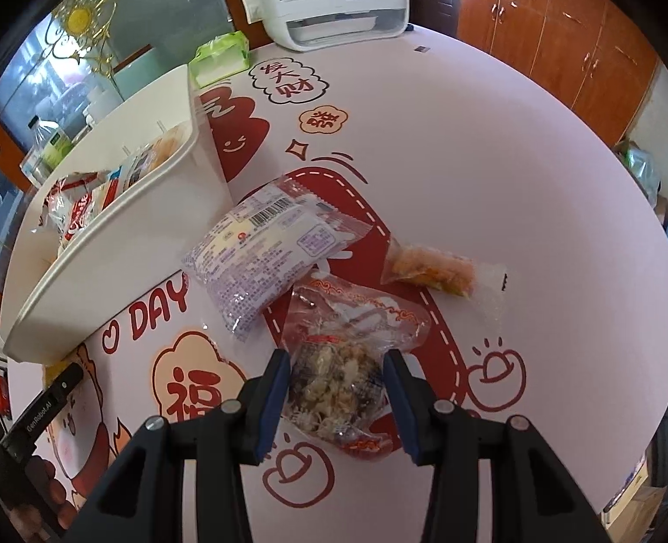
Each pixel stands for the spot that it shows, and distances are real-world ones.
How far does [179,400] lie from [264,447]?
0.116 m

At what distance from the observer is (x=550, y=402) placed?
0.111m

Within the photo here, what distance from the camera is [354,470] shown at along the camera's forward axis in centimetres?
11.5

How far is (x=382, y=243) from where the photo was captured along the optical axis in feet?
0.557

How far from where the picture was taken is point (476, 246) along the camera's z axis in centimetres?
16.2

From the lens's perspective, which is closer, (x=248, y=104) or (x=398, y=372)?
(x=398, y=372)

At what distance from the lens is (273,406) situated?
0.083m

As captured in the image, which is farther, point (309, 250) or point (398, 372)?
point (309, 250)

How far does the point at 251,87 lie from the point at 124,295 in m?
0.318

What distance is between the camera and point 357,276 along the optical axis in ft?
0.532

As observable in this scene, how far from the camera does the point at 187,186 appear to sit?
0.124m

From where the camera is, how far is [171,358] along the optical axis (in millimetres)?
153

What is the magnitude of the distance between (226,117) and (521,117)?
1.192ft

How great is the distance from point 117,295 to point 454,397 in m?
0.244

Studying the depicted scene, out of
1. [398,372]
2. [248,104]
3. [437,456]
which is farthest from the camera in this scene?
[248,104]

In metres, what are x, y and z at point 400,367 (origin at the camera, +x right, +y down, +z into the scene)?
(0.027, 0.038, 0.099)

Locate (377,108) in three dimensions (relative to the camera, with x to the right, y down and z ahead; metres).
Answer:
(0.045, -0.172, 0.237)

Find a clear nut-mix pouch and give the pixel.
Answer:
[340,379]
